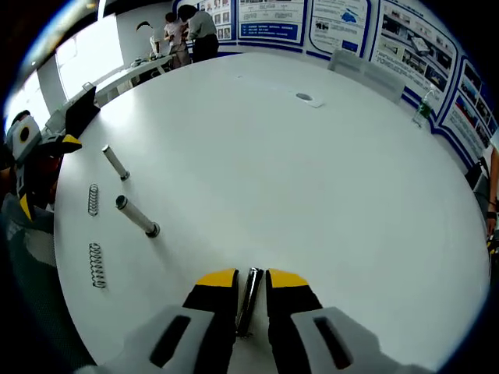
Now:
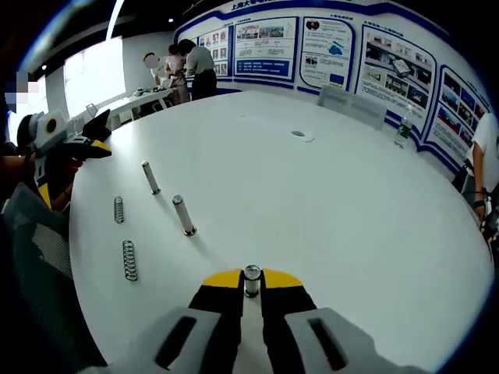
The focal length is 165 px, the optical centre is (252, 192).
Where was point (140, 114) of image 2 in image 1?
[138, 83]
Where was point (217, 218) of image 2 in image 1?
[188, 212]
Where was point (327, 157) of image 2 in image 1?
[339, 128]
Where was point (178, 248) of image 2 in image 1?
[143, 251]
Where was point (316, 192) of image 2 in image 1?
[322, 175]
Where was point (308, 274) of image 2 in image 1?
hidden
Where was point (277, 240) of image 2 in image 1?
[262, 247]
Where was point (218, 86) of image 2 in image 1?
[221, 50]
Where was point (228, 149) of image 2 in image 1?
[215, 115]
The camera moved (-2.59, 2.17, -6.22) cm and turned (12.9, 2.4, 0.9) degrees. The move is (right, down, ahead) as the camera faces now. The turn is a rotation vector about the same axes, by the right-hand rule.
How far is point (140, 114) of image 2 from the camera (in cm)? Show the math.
Match in image 1: (138, 83)
Lens distortion: too large to triangulate
Depth by eye: about 186.4 cm
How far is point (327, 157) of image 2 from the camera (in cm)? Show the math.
Match in image 1: (339, 128)
Lens distortion: too large to triangulate
Depth by eye: about 34.4 cm
